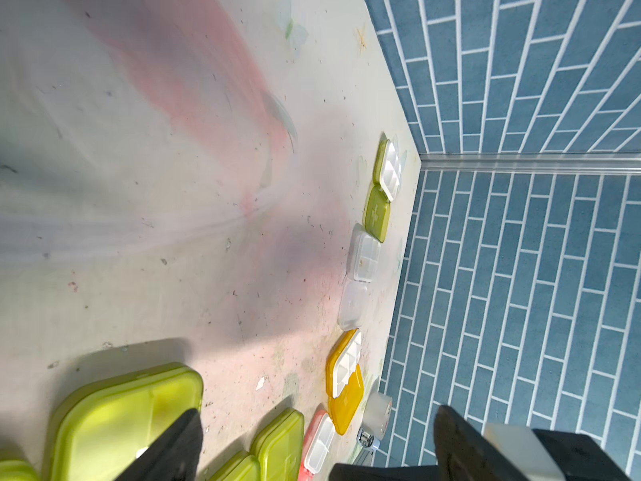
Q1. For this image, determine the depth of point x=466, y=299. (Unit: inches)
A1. That's 27.8 in.

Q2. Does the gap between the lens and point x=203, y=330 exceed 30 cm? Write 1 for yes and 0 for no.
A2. 0

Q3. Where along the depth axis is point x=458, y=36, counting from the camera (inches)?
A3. 15.3 in.

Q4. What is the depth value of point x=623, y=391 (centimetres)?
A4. I'd estimate 54.9 cm.

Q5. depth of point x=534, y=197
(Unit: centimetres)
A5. It's 66.9 cm away.

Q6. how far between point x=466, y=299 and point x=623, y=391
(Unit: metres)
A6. Just about 0.328 m.

